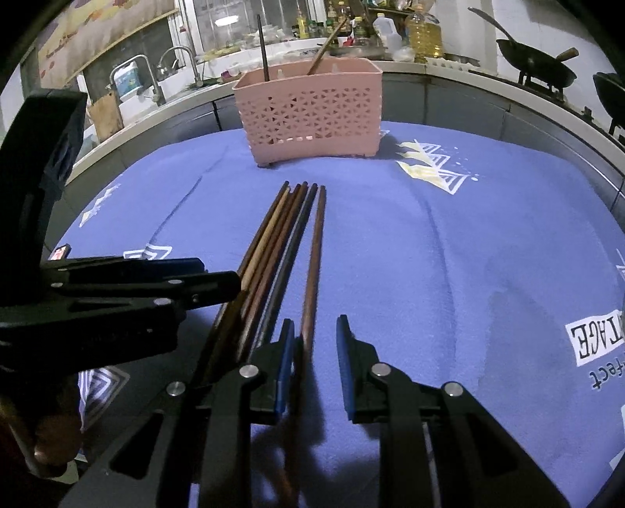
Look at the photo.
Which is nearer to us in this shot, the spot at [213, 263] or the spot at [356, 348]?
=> The spot at [356, 348].
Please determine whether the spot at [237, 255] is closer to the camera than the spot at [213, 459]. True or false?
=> false
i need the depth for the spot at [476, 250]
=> It's roughly 5.9 inches from the lens.
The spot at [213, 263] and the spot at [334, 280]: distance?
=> Best guess: 3.8 inches.
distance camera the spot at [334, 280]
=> Its depth is about 6.1 inches.
